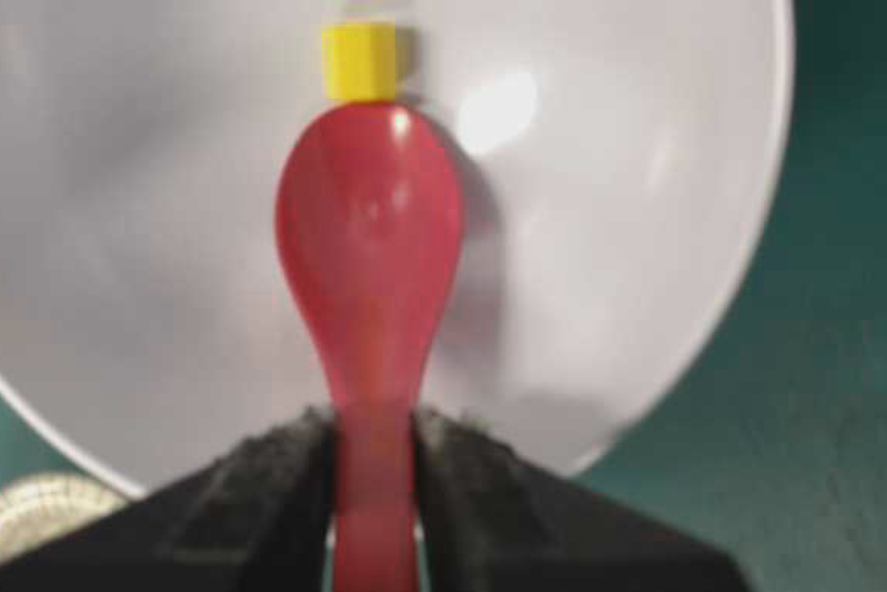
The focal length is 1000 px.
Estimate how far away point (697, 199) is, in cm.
16.1
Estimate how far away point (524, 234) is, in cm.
19.0
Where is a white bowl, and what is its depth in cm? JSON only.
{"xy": [96, 145], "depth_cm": 19.2}
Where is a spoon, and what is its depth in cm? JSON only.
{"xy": [349, 231], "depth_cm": 18.3}
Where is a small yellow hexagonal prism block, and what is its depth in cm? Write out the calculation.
Pixel: (358, 49)
Endpoints: (323, 64), (397, 59)
Size in the image = sqrt((397 - 323)^2 + (64 - 59)^2) = 74 px
Real size ≈ 1.4 cm
Depth = focal length * real size / size in the image = 1000 * 1.4 / 74 = 18.9 cm
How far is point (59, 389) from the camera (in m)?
0.176
